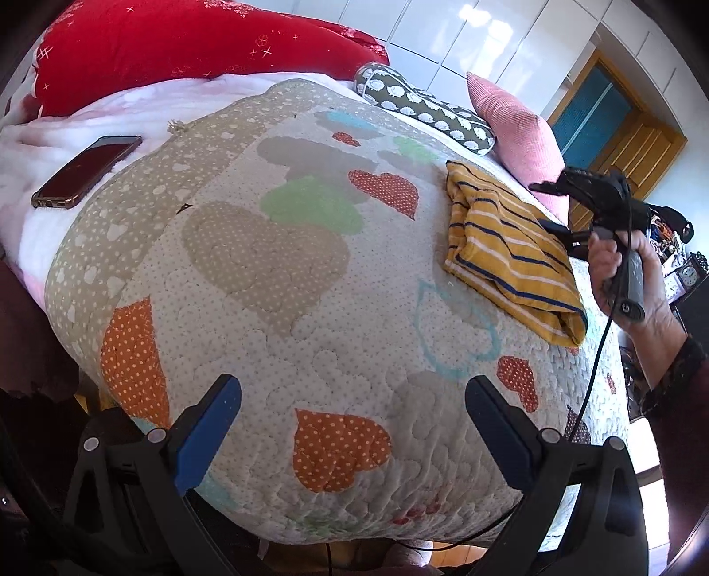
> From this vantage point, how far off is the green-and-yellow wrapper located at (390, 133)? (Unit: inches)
not in this picture
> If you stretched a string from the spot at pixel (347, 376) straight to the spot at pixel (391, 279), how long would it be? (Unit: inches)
3.7
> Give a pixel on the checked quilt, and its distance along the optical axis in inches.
not in this picture
